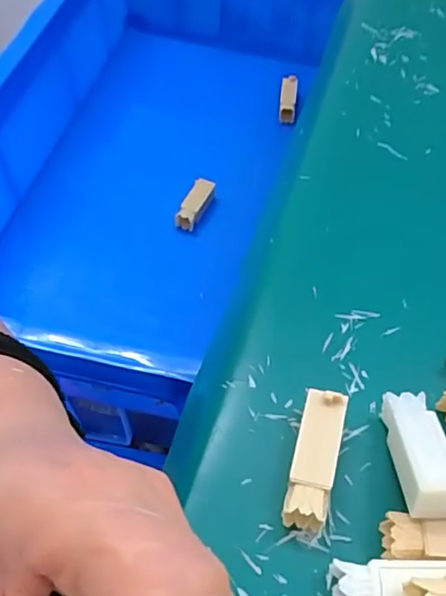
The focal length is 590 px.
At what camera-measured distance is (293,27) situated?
84.6 centimetres

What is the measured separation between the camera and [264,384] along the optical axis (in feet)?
0.977

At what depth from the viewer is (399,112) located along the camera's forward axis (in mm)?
432

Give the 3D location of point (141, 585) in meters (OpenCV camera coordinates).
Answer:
(-0.014, 0.051, 0.099)

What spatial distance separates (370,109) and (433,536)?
312mm

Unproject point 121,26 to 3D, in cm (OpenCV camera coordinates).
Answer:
(-13.4, -36.3, 86.6)

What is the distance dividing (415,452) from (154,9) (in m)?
0.798

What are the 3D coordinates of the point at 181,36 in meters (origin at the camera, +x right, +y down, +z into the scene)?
(-0.055, -0.370, 0.908)

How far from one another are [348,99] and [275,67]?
41.0 cm

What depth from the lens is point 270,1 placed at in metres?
0.814

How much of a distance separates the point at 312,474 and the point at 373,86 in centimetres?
31.6

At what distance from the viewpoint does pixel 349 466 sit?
10.60 inches

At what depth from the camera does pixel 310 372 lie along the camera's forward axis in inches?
11.90

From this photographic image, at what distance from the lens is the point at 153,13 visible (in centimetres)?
87.9

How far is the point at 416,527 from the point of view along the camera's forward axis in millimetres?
233

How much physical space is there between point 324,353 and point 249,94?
1.860 feet

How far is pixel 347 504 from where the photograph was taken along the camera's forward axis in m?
0.258
